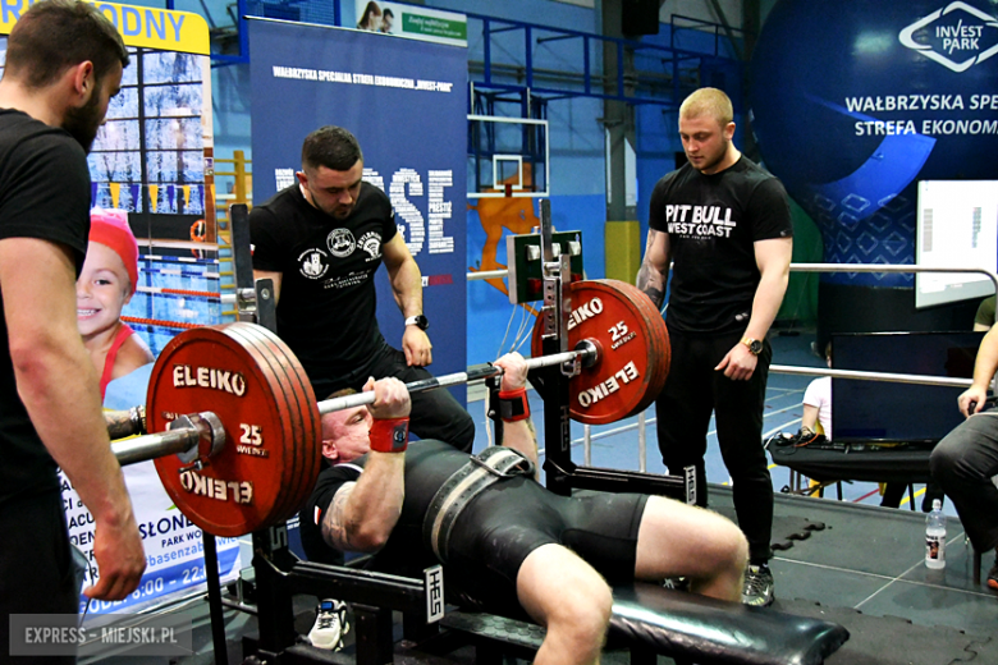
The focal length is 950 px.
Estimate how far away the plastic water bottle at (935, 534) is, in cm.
331.2
